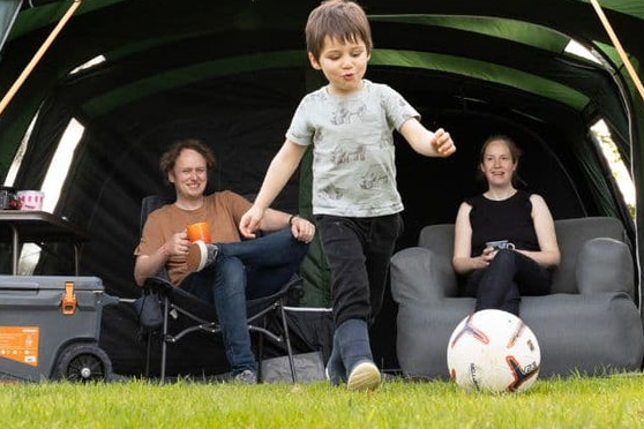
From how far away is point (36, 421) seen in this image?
2759mm

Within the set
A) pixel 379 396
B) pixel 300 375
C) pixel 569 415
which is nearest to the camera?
pixel 569 415

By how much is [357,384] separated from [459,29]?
3496 mm

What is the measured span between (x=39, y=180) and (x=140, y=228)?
2.27ft

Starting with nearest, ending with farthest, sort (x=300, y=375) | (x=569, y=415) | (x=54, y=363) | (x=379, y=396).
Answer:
(x=569, y=415), (x=379, y=396), (x=54, y=363), (x=300, y=375)

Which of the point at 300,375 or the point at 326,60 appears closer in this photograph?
the point at 326,60

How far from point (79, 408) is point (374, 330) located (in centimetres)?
405

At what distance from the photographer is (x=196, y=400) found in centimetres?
334

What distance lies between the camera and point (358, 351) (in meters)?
3.80

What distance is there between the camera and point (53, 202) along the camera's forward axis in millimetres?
6616

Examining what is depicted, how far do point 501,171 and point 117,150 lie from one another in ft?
8.35

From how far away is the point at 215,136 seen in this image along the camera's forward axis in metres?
7.15

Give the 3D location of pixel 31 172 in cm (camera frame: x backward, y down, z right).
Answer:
(-656, -24, -164)

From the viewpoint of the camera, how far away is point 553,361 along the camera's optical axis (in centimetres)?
493

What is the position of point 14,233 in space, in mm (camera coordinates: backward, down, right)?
(-5249, 85, -1390)

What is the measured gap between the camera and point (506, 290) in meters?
4.96

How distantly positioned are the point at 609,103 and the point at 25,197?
3275mm

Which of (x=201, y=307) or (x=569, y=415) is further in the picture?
(x=201, y=307)

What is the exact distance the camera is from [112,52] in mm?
6575

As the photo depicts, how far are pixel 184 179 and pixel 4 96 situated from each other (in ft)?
3.45

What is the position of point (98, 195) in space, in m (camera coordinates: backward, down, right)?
(-6.92, -0.11, -1.33)

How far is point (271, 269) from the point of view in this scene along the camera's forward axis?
18.2 ft

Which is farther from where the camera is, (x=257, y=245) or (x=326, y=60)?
(x=257, y=245)
